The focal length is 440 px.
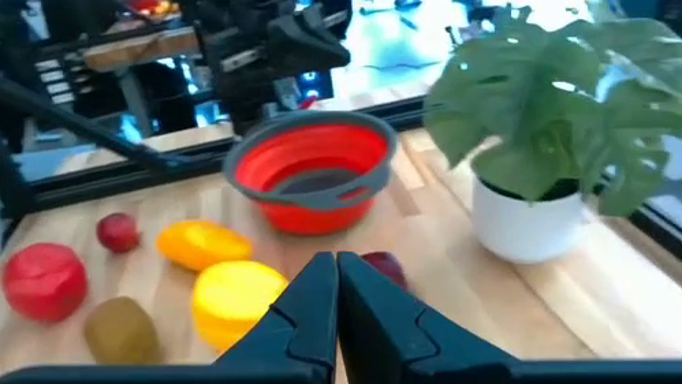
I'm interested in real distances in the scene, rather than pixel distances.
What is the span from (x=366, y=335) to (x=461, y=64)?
0.297m

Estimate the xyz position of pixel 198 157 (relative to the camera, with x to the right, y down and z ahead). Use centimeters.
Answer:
(-21.3, -5.1, 65.2)

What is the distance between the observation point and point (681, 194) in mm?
1804

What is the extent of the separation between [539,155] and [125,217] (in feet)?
1.470

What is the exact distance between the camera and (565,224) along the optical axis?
15.63 inches

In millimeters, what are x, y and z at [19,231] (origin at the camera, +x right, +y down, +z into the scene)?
(-454, 56, 587)

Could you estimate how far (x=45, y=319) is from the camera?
0.416 meters

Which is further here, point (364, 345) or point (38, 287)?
point (38, 287)

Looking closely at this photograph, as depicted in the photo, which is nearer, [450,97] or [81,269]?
[450,97]

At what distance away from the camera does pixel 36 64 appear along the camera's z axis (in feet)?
4.831

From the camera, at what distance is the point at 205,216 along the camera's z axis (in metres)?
0.566

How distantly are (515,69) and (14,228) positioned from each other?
2.181 ft

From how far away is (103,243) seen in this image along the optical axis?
50.8cm

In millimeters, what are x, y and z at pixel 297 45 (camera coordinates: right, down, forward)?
(-43, -140, 427)

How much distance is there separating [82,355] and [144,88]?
1.399m

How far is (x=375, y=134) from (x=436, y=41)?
3.303m

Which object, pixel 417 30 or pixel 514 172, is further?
pixel 417 30

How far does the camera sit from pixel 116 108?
1.632 metres

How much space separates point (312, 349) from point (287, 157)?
53.4cm

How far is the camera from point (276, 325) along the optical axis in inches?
2.68

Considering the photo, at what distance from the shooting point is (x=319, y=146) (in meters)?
0.596

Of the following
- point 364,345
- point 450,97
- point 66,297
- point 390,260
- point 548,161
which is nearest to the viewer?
point 364,345

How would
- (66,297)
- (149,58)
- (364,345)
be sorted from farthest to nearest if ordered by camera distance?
(149,58) → (66,297) → (364,345)
